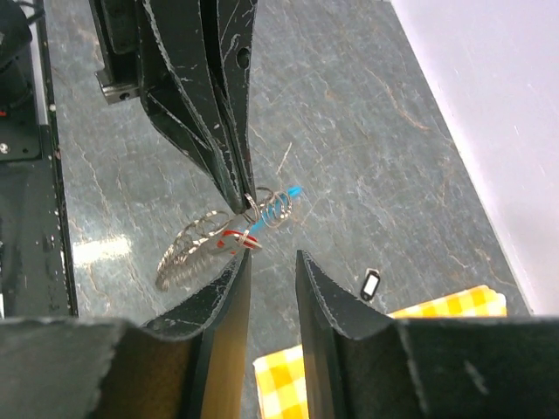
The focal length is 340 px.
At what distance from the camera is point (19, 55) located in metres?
0.454

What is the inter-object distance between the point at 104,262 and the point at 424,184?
0.543 metres

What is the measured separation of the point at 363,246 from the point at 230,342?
1.581ft

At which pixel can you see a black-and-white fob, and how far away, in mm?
(371, 284), 519 mm

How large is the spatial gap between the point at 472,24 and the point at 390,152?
0.308 meters

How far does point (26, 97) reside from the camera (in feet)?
1.436

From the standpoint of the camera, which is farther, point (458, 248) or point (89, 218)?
point (458, 248)

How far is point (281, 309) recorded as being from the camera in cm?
46.4

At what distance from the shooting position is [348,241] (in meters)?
0.536

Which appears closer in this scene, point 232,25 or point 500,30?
point 232,25

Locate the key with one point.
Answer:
(230, 239)

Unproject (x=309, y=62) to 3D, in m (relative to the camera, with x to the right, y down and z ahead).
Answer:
(0.060, -0.279, 0.641)

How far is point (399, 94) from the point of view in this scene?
695 mm

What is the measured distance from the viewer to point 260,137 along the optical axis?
0.548 metres

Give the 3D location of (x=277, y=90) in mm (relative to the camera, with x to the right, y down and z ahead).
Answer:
(-1, -208, 592)

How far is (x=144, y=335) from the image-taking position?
40mm

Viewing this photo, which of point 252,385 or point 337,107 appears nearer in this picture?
point 252,385

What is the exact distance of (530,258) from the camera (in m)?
0.628

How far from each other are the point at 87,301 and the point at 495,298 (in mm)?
622
